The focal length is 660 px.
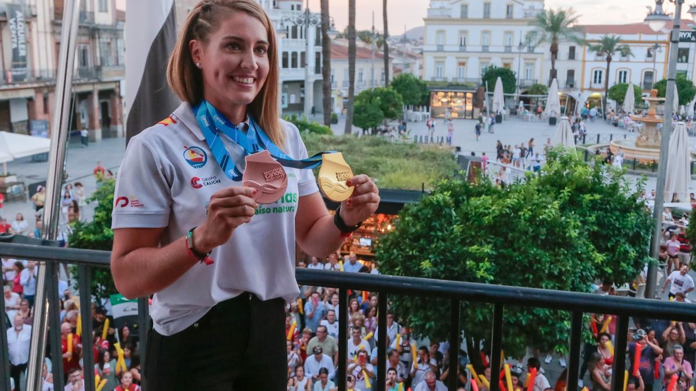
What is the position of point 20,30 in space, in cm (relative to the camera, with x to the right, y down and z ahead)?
(-1471, -739, 2953)

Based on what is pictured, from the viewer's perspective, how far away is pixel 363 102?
36156 mm

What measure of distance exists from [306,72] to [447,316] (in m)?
41.4

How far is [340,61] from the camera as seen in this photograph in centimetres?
6003

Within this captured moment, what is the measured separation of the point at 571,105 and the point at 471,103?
10296 mm

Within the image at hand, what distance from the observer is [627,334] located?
166 cm

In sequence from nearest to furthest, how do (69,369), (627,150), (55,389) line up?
(55,389), (69,369), (627,150)

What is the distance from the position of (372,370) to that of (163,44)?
2.72m

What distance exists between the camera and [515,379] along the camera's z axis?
224 inches

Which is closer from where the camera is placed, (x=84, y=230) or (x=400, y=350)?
(x=400, y=350)

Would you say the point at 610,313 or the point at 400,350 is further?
the point at 400,350

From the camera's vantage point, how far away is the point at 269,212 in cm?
148

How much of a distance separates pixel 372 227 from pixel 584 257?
510 cm

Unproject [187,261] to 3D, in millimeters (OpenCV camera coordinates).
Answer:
(-316, 130, 1299)

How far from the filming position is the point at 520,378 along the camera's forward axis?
697 centimetres

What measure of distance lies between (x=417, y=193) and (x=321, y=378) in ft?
32.7

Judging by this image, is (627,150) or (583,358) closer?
(583,358)

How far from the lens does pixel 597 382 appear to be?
13.3ft

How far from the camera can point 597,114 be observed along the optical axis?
57.2m

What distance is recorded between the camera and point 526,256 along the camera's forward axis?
8.64 meters

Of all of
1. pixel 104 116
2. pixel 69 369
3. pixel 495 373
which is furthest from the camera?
pixel 104 116

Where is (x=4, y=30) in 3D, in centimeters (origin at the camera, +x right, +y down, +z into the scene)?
(-1475, -711, 2831)

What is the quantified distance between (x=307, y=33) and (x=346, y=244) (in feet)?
132
